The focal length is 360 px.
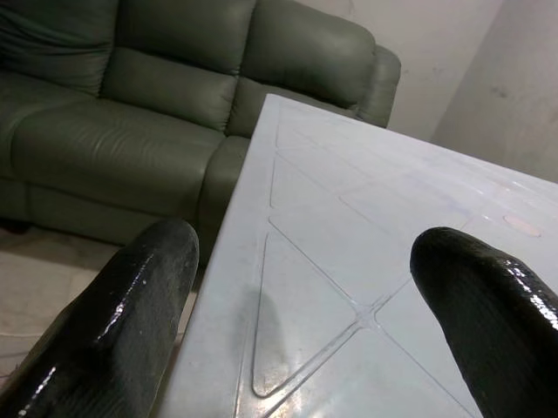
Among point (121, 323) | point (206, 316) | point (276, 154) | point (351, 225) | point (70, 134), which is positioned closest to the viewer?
point (121, 323)

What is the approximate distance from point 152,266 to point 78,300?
0.047 feet

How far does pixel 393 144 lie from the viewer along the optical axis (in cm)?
71.2

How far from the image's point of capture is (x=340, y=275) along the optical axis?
0.248 metres

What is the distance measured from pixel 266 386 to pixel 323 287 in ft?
0.285

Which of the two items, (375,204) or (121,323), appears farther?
(375,204)

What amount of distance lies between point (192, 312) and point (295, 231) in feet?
0.409

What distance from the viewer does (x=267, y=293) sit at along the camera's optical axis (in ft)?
0.673

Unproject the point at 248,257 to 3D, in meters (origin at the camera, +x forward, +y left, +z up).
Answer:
(0.230, 0.024, -0.031)

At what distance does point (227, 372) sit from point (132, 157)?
0.912m

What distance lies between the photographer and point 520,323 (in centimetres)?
6.2

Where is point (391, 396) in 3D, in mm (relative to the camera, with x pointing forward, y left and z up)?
(169, -51, -90)

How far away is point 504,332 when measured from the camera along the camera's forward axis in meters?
0.066

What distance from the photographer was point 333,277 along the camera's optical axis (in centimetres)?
24.3

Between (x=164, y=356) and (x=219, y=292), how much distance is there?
4.49 inches

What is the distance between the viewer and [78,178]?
94.3 centimetres

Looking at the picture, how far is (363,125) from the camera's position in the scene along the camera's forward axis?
0.766m

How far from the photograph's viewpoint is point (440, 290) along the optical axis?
8.8 cm

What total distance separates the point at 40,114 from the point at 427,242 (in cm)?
114.7

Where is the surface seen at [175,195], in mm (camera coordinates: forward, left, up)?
(981, 303, 39)

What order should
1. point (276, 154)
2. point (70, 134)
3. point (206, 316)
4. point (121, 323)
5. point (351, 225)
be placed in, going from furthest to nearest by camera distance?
1. point (70, 134)
2. point (276, 154)
3. point (351, 225)
4. point (206, 316)
5. point (121, 323)

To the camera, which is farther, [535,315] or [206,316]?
[206,316]

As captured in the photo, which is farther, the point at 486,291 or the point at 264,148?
the point at 264,148
